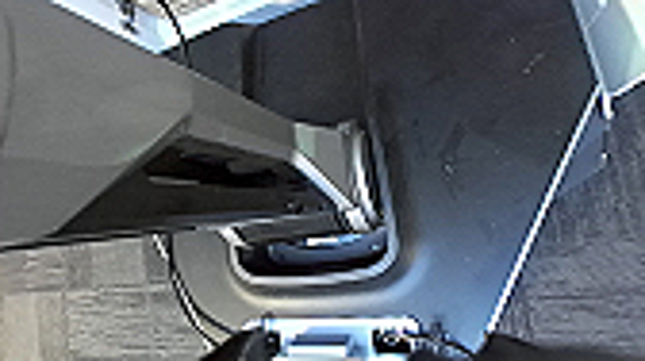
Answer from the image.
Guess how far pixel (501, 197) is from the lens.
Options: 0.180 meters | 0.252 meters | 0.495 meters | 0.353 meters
0.353 meters
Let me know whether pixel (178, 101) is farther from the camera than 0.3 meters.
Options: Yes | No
No
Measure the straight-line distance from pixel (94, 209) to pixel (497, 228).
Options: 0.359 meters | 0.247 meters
0.359 meters
